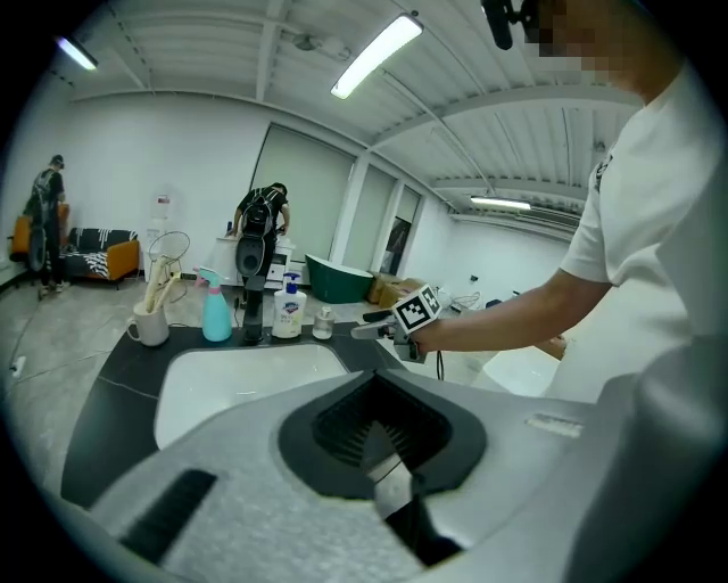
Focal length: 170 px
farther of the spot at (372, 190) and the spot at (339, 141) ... the spot at (372, 190)
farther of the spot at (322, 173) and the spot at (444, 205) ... the spot at (444, 205)
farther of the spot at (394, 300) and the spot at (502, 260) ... the spot at (502, 260)
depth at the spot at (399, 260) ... 4.39m
